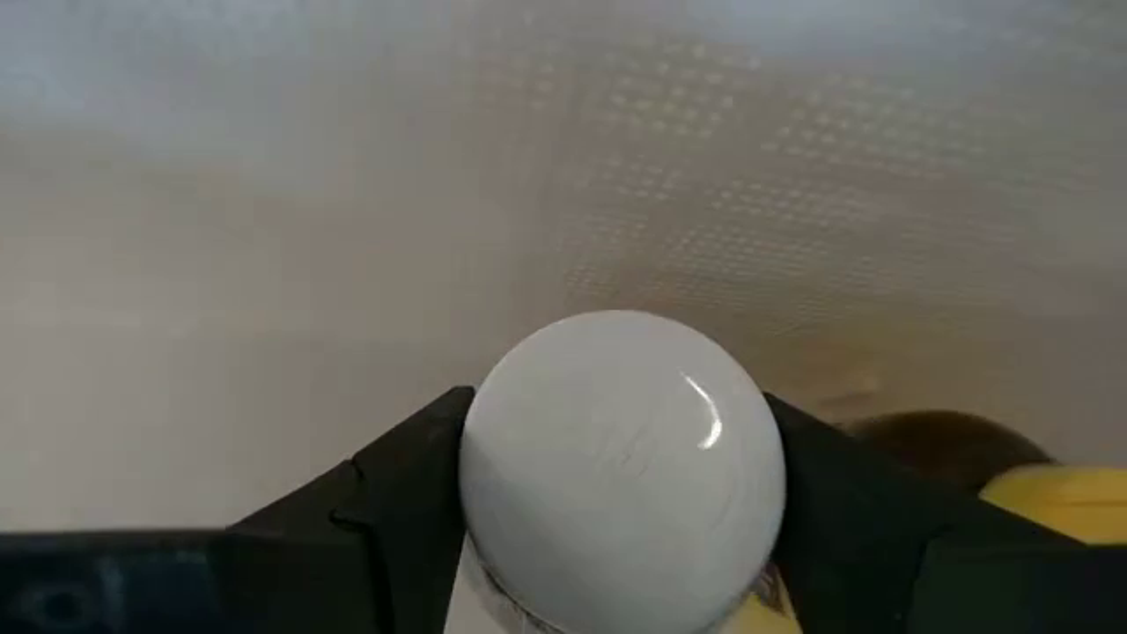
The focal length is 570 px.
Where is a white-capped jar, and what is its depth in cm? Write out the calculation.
Location: (620, 462)
Opposite edges: (458, 471), (784, 471)
Apparent span = 784 − 458 = 326 px
True span ≈ 4.9 cm
Distance = focal length × true span / apparent span = 570 × 4.9 / 326 = 8.6 cm
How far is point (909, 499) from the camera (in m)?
0.067
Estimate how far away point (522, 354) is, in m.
0.091
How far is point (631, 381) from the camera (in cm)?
8.8
